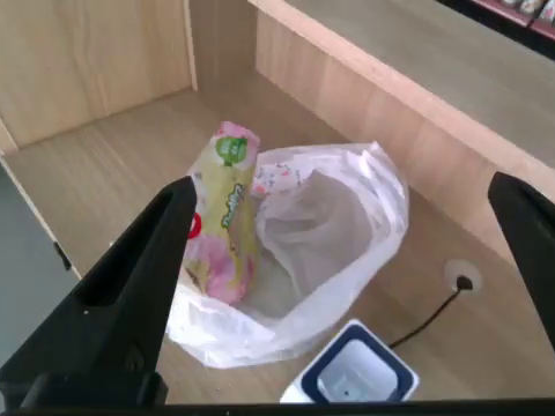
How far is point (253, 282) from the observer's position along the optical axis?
0.492 m

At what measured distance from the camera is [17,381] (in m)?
0.065

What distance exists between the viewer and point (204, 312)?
0.365 metres

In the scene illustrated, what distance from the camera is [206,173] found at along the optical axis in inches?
14.52

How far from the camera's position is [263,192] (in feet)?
1.749

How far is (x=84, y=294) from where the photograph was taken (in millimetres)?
79
